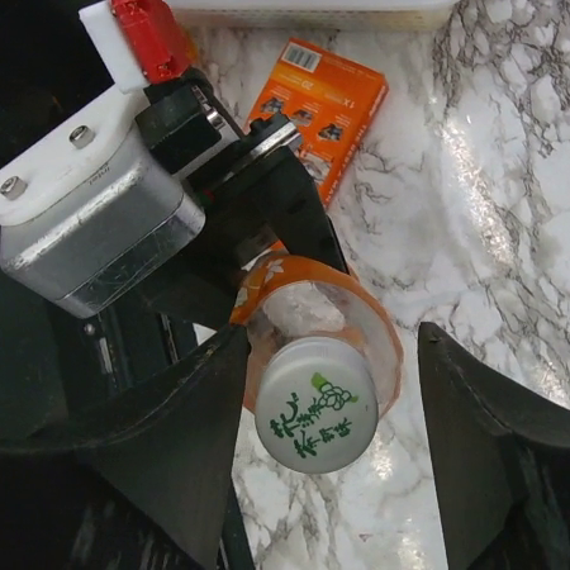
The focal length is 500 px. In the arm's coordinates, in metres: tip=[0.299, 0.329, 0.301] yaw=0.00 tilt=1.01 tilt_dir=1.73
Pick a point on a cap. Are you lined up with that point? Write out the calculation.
Cap: at (317, 402)
Where the gripper would land if lowered straight down: (332, 334)
Error right in the picture ~ 0.005 m, after correcting for the viewing angle (in raw pixels, the point is left of the landing spot)
Error up in the picture ~ -0.015 m
Picture right, in the arm's axes = (cos(yaw), sin(yaw)) = (cos(0.00), sin(0.00)) = (1.000, 0.000)
Picture up, in the arm's axes = (-sin(yaw), cos(yaw)) = (0.000, 1.000)
Move = error right * picture right + error up * picture up = 0.005 * (1.000, 0.000) + (-0.015) * (0.000, 1.000) = (0.005, -0.015) m
New position = tip + move = (0.299, 0.329) + (0.005, -0.015) = (0.304, 0.314) m
Length of the move = sqrt(0.005**2 + (-0.015)**2) = 0.016 m
Lined up (within 0.02 m)? 0.016 < 0.02, so yes
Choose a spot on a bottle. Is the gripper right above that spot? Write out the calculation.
Bottle: at (326, 361)
Where the gripper would land if lowered straight down: (332, 334)
Error right in the picture ~ 0.008 m
Error up in the picture ~ -0.006 m
Picture right, in the arm's axes = (cos(yaw), sin(yaw)) = (cos(0.00), sin(0.00)) = (1.000, 0.000)
Picture up, in the arm's axes = (-sin(yaw), cos(yaw)) = (0.000, 1.000)
Move = error right * picture right + error up * picture up = 0.008 * (1.000, 0.000) + (-0.006) * (0.000, 1.000) = (0.008, -0.006) m
New position = tip + move = (0.299, 0.329) + (0.008, -0.006) = (0.307, 0.323) m
Length of the move = sqrt(0.008**2 + (-0.006)**2) = 0.010 m
Lined up (within 0.02 m)? 0.010 < 0.02, so yes
